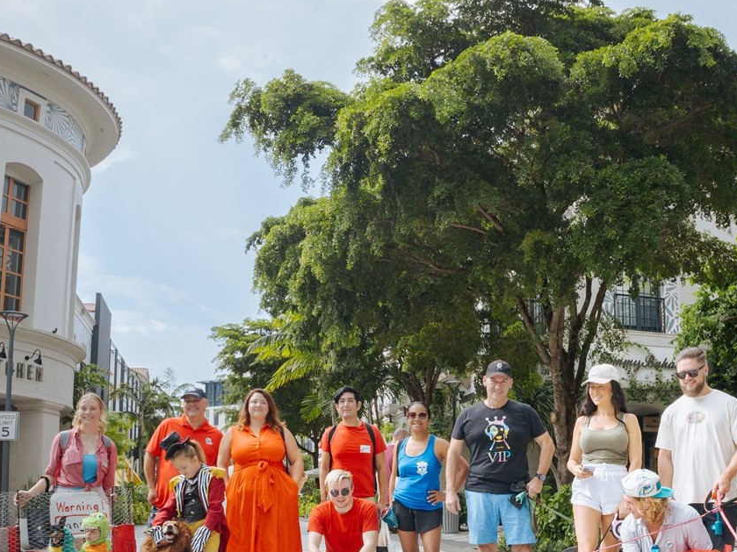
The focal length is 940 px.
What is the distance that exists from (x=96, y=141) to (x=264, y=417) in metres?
28.2

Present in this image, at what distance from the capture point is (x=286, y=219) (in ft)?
55.1

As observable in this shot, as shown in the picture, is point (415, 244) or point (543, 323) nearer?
point (415, 244)

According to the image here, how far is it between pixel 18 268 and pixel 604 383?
26351mm

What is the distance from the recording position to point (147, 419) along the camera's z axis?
55.1 m

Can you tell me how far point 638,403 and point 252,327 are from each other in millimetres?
16379

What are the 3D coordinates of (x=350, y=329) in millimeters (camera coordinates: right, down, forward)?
(-294, 897, 15769)

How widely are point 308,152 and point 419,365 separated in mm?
6288

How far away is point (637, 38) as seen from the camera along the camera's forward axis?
39.9 feet

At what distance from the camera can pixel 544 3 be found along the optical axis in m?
13.8

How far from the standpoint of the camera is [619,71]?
12019 mm

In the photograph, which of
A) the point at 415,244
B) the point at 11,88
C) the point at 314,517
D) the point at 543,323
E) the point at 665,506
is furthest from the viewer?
the point at 11,88

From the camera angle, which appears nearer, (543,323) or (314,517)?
(314,517)

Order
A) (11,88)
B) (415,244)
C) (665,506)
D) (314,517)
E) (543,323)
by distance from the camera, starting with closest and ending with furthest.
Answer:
(665,506)
(314,517)
(415,244)
(543,323)
(11,88)

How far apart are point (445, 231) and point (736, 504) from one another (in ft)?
28.4

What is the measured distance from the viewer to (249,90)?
1525cm

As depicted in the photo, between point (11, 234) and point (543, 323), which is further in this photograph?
point (11, 234)

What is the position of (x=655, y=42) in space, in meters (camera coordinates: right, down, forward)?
(3.73, -3.04, 11.97)

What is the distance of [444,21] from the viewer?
13.7 meters

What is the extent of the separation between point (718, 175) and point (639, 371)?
418 inches

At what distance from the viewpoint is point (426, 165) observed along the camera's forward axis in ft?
42.4

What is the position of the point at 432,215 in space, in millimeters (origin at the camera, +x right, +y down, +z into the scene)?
(911, -853, 13176)

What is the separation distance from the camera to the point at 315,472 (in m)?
11.6
